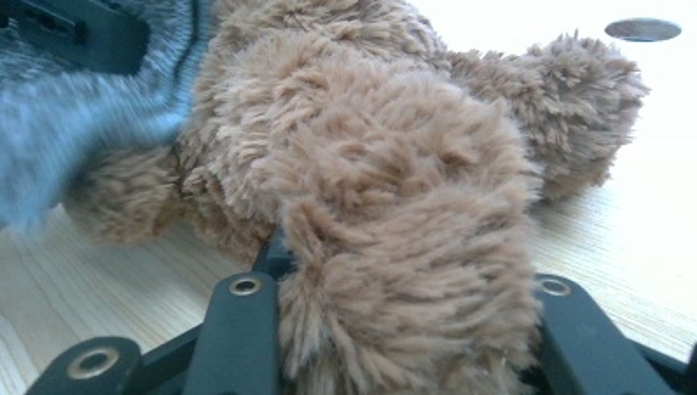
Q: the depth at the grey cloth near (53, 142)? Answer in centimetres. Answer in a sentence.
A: The estimated depth of the grey cloth near (53, 142) from the camera is 13.2 centimetres.
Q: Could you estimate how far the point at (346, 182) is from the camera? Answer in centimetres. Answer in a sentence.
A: From where the picture was taken, the point at (346, 182) is about 7.4 centimetres away.
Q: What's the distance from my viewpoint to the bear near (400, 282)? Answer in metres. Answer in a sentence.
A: The bear near (400, 282) appears at a camera distance of 0.064 metres.
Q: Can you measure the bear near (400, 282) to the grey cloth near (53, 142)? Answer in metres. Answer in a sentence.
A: A straight line from the bear near (400, 282) to the grey cloth near (53, 142) would be 0.136 metres long.
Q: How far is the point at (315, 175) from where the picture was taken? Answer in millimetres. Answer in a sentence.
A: The distance from the camera to the point at (315, 175) is 77 millimetres.
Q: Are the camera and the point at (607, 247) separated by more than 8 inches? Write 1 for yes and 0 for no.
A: 0
